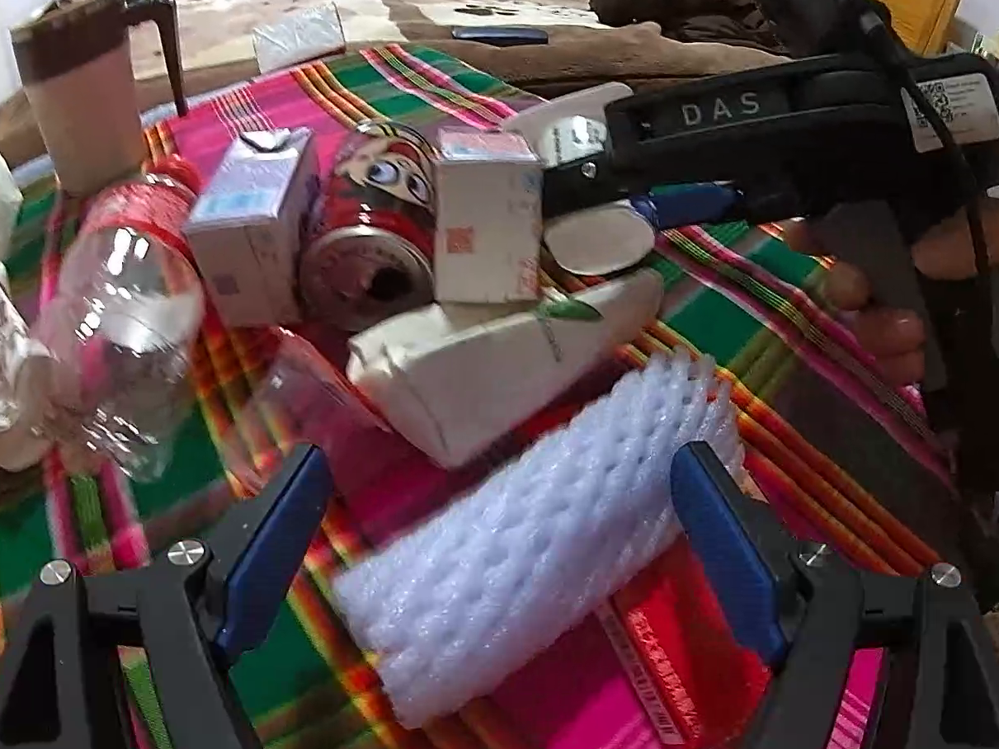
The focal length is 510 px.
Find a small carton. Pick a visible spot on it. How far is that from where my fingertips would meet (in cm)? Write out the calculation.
Where the fingertips would meet: pixel (497, 446), depth ≈ 13.1 cm
Small carton: pixel (484, 223), depth ≈ 16.2 cm
Ahead = object depth - fingertip depth = 16.2 - 13.1 = 3.1 cm
Right of the fingertips ≈ -0.4 cm
Down from the fingertips ≈ -6.4 cm
Total distance = √(ahead² + right² + down²) = √(3.1² + (-0.4)² + (-6.4)²) = 7.1 cm
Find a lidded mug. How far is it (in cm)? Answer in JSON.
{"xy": [85, 101], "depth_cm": 21.7}
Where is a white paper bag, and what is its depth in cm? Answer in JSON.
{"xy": [497, 355], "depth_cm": 13.1}
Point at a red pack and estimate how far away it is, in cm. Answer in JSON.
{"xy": [679, 644], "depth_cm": 11.2}
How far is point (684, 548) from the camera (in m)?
0.134
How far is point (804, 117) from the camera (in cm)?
10.2
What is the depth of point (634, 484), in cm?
11.7
